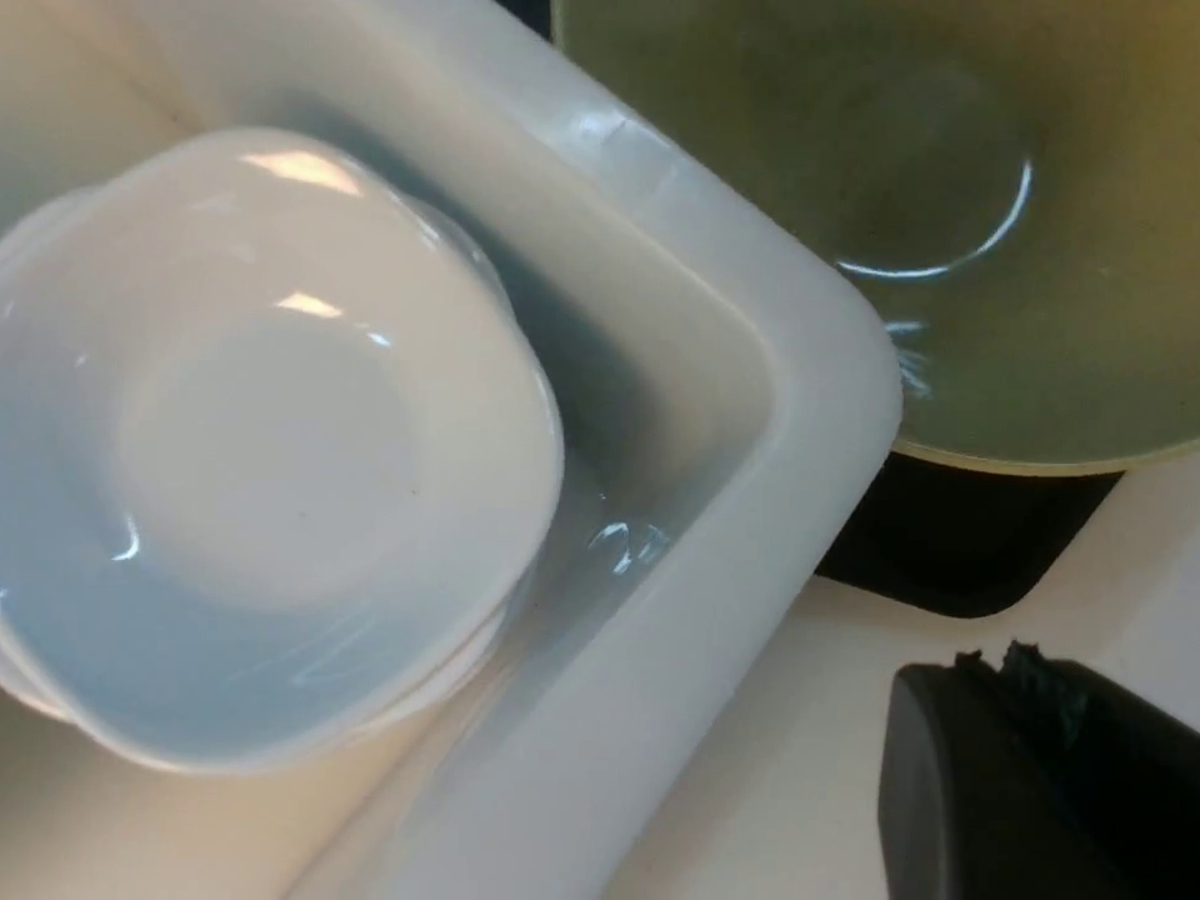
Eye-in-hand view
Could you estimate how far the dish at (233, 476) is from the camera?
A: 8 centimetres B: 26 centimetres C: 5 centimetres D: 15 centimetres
B
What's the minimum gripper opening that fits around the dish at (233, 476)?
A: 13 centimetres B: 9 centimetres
A
